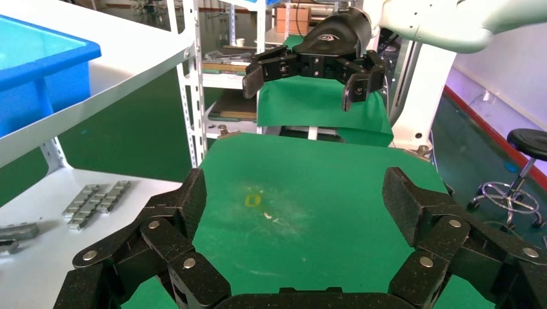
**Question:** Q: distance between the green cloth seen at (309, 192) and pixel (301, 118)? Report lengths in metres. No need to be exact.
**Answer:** The distance is about 1.11 m.

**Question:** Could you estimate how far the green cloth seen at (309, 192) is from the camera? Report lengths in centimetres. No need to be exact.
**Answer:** I'd estimate 66 cm.

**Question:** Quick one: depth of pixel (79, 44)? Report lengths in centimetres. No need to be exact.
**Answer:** 34 cm, roughly.

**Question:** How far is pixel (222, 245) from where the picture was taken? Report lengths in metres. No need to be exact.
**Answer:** 0.51 m, roughly.

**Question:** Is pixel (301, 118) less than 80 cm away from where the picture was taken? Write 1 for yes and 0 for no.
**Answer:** 0

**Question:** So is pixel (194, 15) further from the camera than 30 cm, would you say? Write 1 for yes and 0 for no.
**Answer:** 1

